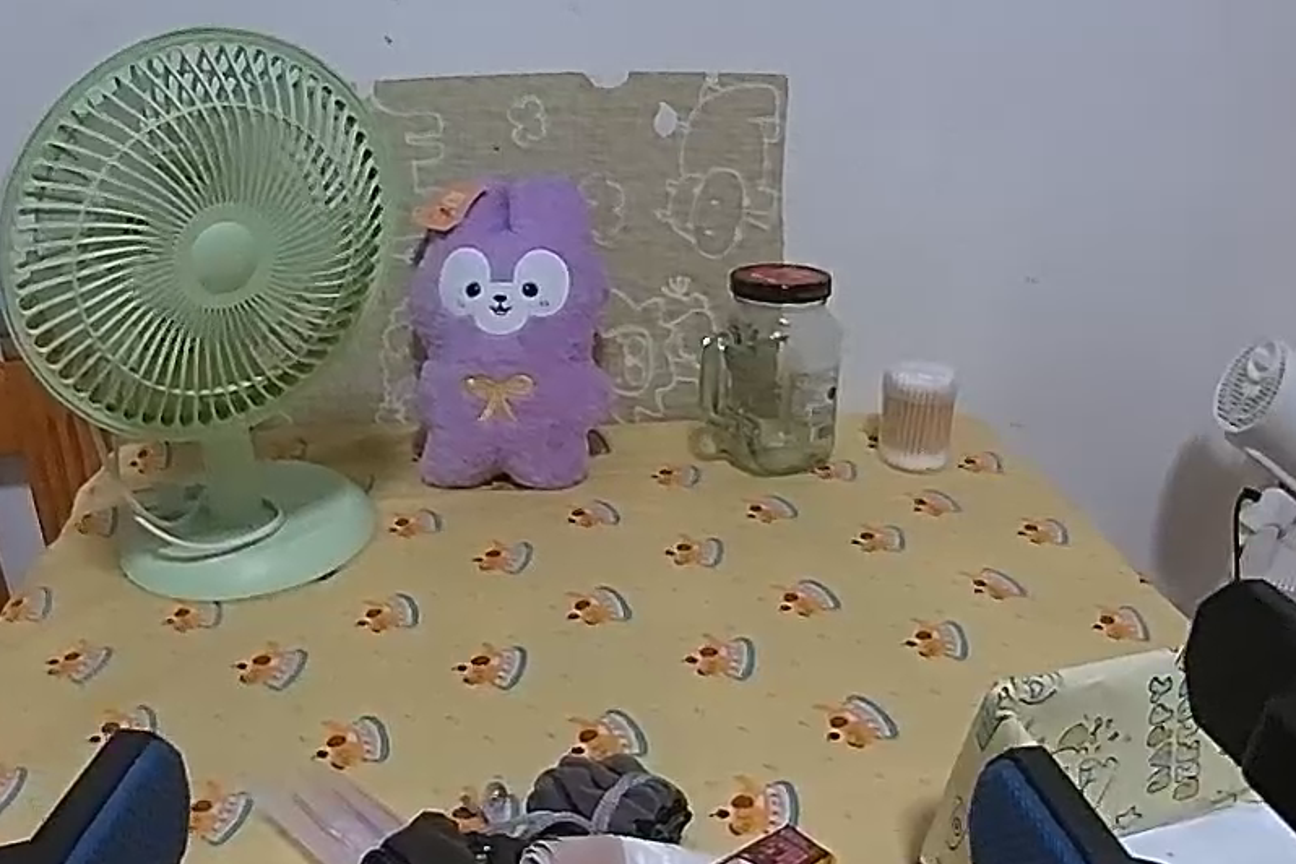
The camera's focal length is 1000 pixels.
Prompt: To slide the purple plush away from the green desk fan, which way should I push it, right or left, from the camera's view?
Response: right

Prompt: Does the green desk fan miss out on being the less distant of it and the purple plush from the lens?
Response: no

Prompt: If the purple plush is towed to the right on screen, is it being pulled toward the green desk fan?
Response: no

